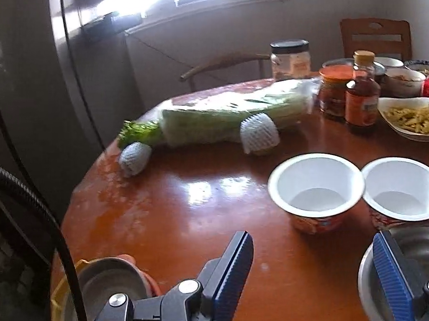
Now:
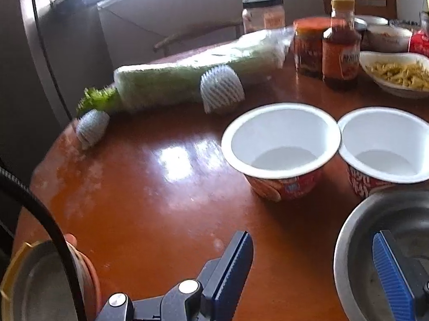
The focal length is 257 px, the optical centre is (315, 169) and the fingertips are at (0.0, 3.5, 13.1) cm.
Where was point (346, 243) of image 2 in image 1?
[368, 266]
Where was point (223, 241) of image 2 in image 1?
[268, 264]
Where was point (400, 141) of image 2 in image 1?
[411, 185]
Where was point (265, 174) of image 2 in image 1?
[305, 213]
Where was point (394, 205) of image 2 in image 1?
[406, 237]
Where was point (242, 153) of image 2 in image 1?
[284, 194]
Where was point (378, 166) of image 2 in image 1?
[394, 208]
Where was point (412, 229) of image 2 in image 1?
[419, 256]
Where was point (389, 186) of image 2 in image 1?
[401, 223]
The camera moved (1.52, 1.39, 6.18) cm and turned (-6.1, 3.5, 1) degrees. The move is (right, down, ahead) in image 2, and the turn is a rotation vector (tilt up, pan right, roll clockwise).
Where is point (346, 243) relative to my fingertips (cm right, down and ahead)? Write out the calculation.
Same point in image 1: (368, 266)
Lens distortion: small
Without the rotation = (368, 266) rotated by (6.1, -3.5, -1) degrees = (352, 234)
Parallax in y = 234 - 243 = -9 px, too small to triangulate
Depth by eye ≈ 16.6 cm
Right of the camera ≈ 2.1 cm
Down from the camera ≈ 5.0 cm
Offset = (right, down, depth) - fingertips = (2.1, 5.0, 16.6) - (0.0, 3.5, 13.1) = (2.1, 1.5, 3.5) cm
Between the fingers? no
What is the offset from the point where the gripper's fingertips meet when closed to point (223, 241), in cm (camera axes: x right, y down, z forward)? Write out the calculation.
Same point in image 1: (268, 264)
Lens distortion: too large to triangulate
Depth by eye ≈ 21.2 cm
Right of the camera ≈ -8.2 cm
Down from the camera ≈ 6.4 cm
Offset = (right, down, depth) - fingertips = (-8.2, 6.4, 21.2) - (0.0, 3.5, 13.1) = (-8.2, 2.9, 8.1) cm
Between the fingers? no
